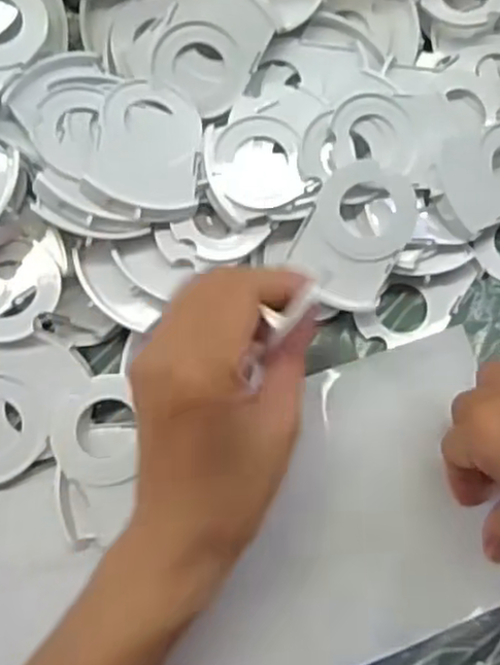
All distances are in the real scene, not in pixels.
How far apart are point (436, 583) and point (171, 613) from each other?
0.14 metres

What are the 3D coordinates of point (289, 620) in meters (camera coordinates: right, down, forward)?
(0.022, 0.138, 0.366)

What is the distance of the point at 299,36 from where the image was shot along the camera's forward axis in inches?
15.37

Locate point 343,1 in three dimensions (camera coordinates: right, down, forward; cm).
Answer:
(5.6, -20.1, 39.9)

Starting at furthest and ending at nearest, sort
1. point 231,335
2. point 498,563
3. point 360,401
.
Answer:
1. point 360,401
2. point 498,563
3. point 231,335

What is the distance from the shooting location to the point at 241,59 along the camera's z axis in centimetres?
38.3

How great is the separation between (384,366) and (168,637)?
16.6 cm

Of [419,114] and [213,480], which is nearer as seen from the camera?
[213,480]

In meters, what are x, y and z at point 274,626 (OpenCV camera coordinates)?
(0.015, 0.140, 0.366)

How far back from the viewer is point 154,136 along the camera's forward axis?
14.96 inches

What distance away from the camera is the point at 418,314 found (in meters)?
0.39

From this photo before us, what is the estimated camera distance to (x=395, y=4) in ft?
1.31

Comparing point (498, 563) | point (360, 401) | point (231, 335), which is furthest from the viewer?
point (360, 401)

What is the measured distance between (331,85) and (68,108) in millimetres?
143

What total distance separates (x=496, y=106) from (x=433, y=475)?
0.22 m

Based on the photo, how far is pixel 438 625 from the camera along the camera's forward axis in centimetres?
34.9

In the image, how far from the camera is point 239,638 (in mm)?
366

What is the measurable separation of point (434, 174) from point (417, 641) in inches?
9.22

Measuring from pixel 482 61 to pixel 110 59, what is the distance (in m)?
0.22

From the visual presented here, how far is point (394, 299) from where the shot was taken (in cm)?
39.9

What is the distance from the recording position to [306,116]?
376 mm

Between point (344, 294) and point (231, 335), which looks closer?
point (231, 335)
